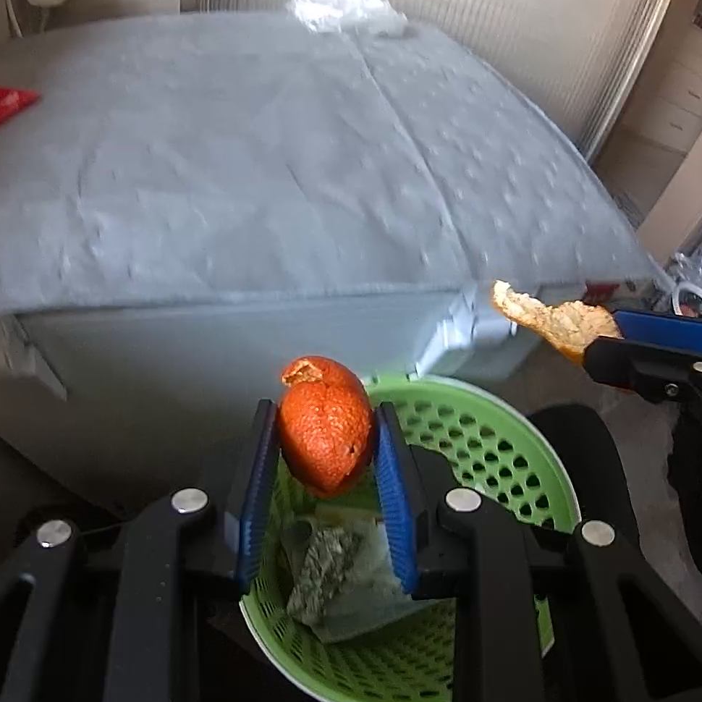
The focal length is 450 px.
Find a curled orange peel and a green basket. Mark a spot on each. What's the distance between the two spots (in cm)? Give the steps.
Curled orange peel: at (324, 434), depth ≈ 10.7 cm
Green basket: at (489, 442), depth ≈ 36.9 cm
Gap in the image plane ≈ 17.2 cm
Depth gap = 36.9 - 10.7 = 26.2 cm
Straight-line distance = √(gap in the image plane² + depth gap²) = √(17.2² + 26.2²) = 31.3 cm
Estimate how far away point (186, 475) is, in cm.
46.4
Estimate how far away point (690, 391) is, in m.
0.109
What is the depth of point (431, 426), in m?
0.392
